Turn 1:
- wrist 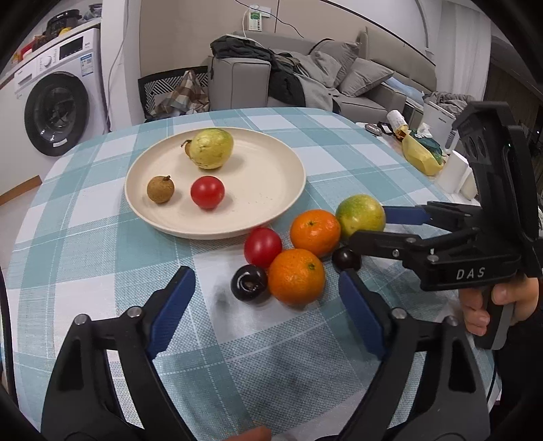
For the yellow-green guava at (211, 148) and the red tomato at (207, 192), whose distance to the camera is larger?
yellow-green guava
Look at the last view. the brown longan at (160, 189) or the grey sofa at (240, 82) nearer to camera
brown longan
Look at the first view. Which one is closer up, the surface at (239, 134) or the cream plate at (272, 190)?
cream plate at (272, 190)
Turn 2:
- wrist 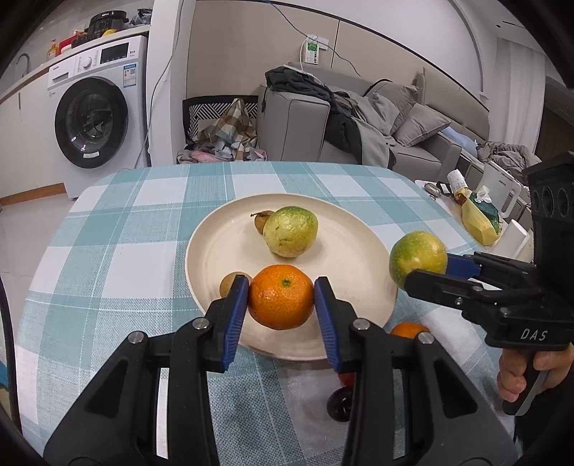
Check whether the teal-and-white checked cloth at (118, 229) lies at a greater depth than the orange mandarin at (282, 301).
Yes
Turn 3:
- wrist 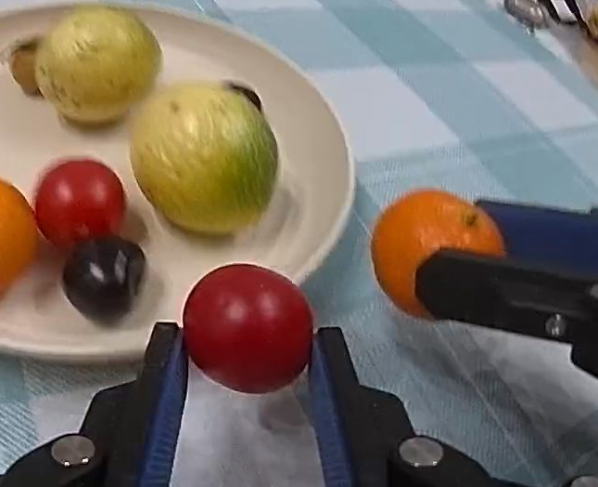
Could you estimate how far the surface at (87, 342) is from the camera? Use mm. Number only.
159
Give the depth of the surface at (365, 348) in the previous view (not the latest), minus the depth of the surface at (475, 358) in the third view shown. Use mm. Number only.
-133
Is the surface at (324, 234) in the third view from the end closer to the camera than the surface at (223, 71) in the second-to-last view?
Yes
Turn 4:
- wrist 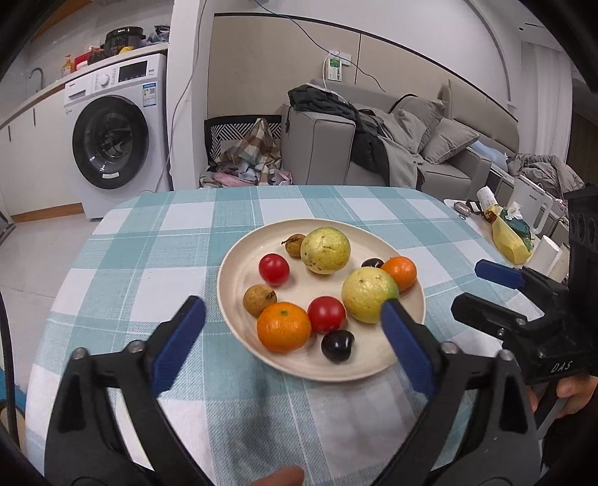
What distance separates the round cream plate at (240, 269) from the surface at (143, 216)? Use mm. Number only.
205
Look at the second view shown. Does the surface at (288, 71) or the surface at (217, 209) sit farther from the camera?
surface at (288, 71)
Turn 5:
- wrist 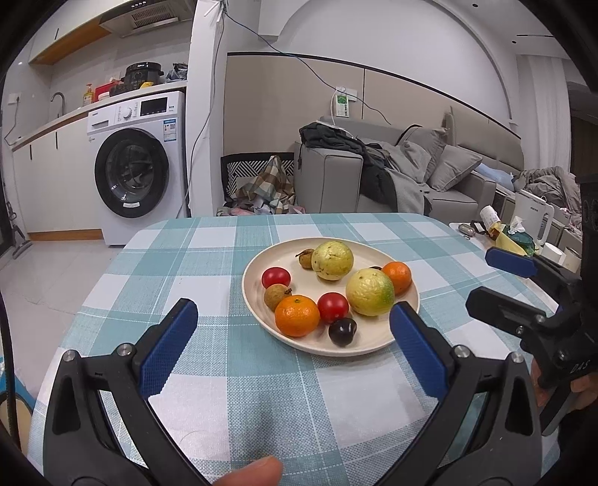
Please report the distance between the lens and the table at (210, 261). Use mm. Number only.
308
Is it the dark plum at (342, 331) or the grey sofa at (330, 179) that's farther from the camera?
grey sofa
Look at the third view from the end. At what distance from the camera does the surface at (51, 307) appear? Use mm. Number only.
165
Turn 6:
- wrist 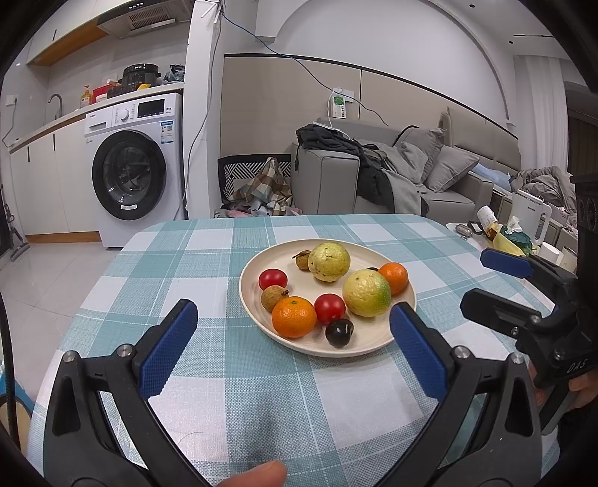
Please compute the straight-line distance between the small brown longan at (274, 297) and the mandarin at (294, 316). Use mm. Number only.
36
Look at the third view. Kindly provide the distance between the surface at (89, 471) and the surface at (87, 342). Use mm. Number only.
90
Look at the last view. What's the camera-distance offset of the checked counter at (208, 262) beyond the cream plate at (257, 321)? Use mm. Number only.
126
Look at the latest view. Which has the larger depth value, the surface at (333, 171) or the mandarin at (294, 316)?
surface at (333, 171)
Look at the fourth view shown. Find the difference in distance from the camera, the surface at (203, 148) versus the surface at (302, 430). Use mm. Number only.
1156
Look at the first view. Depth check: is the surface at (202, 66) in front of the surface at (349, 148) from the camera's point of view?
No
